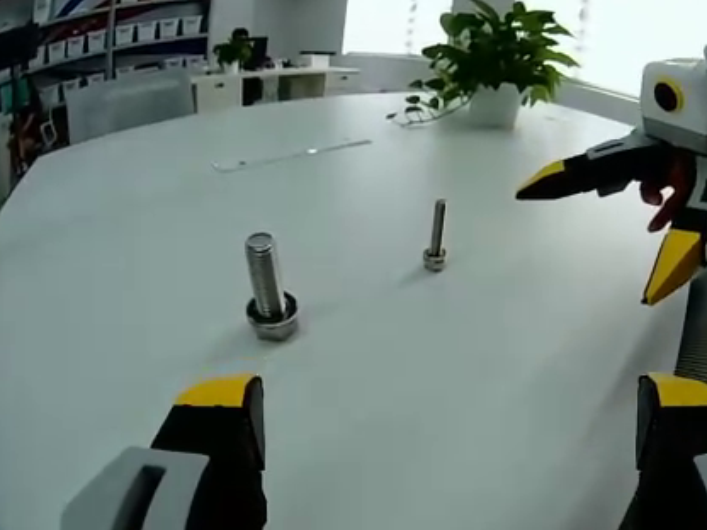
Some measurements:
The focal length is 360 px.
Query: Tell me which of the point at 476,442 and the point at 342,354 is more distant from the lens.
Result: the point at 342,354
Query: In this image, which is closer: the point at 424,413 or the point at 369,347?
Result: the point at 424,413
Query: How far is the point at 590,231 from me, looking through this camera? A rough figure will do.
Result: 0.36 metres
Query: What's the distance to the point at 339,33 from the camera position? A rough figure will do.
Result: 4.10 metres
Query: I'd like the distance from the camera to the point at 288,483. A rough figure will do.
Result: 0.15 metres
